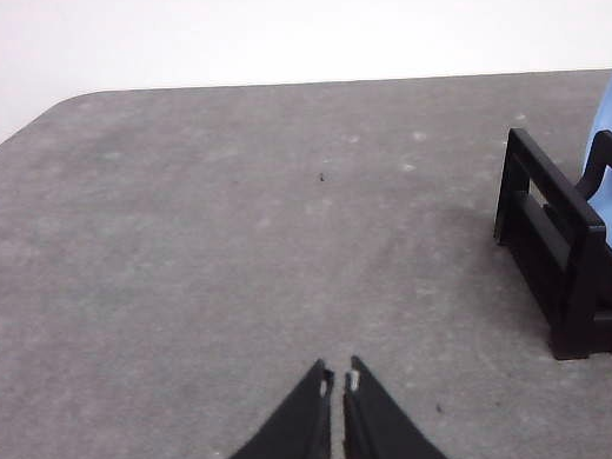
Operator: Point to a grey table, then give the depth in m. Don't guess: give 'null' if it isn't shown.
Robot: [181, 259], 0.377 m
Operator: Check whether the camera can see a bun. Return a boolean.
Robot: False
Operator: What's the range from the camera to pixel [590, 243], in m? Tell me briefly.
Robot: It's 0.234 m away.
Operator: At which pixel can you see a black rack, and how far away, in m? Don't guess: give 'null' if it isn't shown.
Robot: [569, 271], 0.250 m
